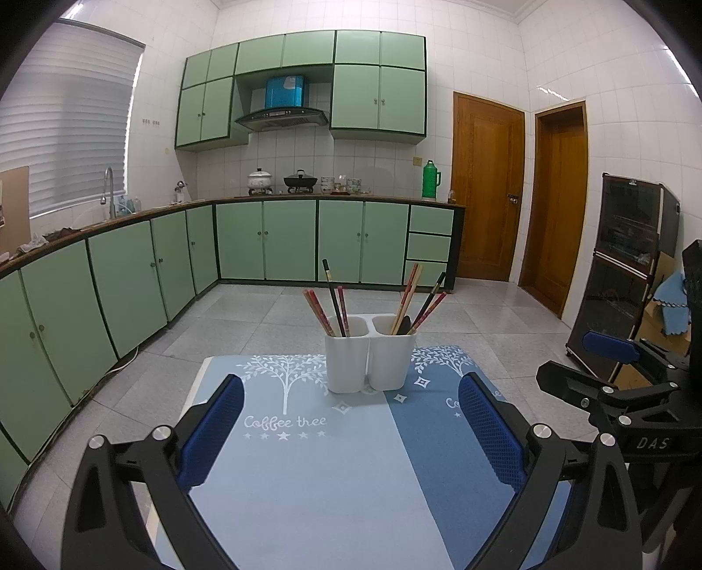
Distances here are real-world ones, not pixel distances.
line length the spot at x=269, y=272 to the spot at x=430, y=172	1.608 metres
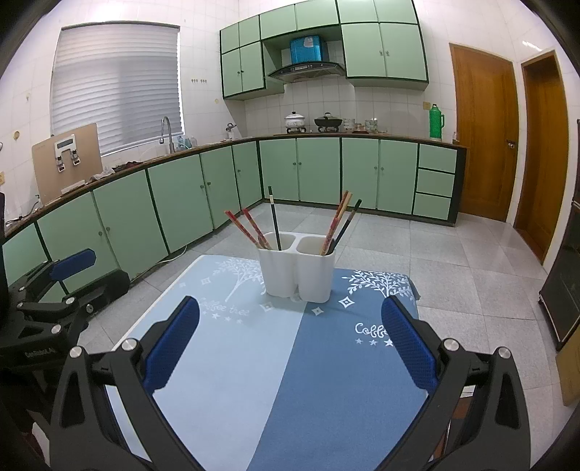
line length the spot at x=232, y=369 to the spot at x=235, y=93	2.784 metres
